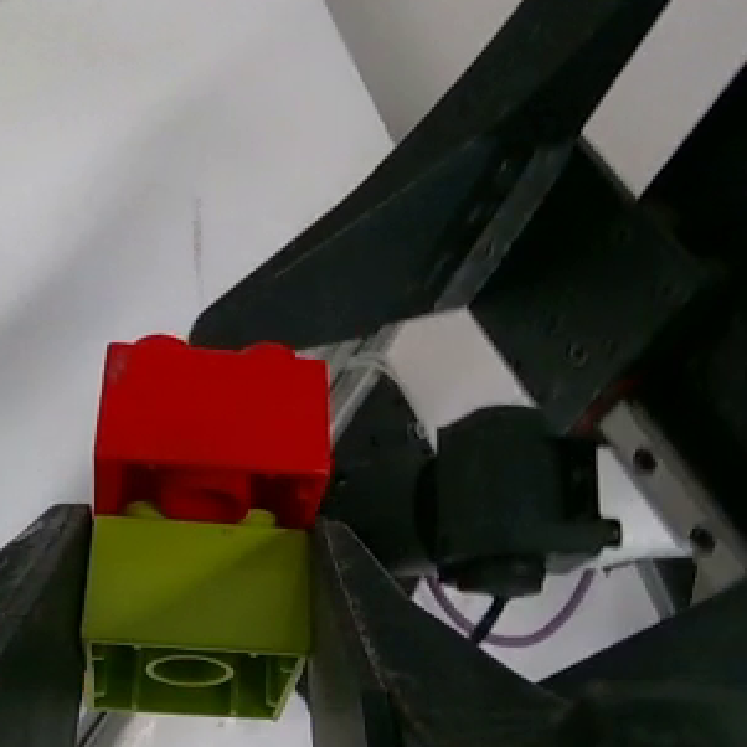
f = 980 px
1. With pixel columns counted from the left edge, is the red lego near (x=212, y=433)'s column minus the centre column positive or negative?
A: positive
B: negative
B
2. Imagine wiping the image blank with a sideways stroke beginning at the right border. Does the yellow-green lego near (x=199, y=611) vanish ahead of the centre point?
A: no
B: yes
A
